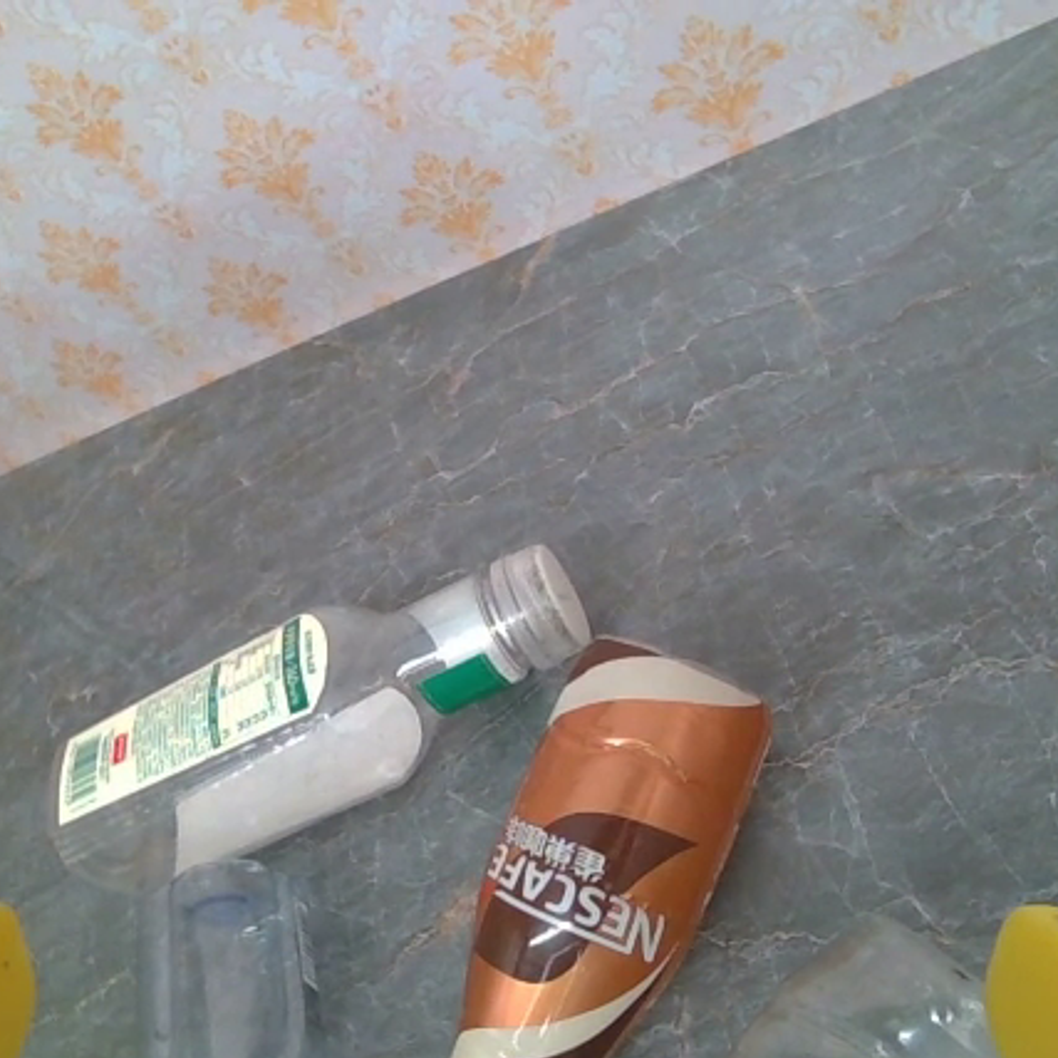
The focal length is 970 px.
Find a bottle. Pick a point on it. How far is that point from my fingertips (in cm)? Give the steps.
Where the fingertips would meet: pixel (509, 950), depth ≈ 9.3 cm
Bottle: pixel (630, 806), depth ≈ 24.2 cm
Forward = object depth − fingertip depth = 24.2 − 9.3 = 14.9 cm
Right of the fingertips ≈ 3.1 cm
Down from the fingertips ≈ 2.0 cm
Distance = √(forward² + right² + down²) = √(14.9² + 3.1² + 2.0²) = 15.3 cm
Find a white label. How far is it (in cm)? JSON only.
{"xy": [261, 687], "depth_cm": 32.8}
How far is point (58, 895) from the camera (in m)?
0.427
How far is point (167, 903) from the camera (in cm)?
31.6
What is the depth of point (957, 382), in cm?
32.3
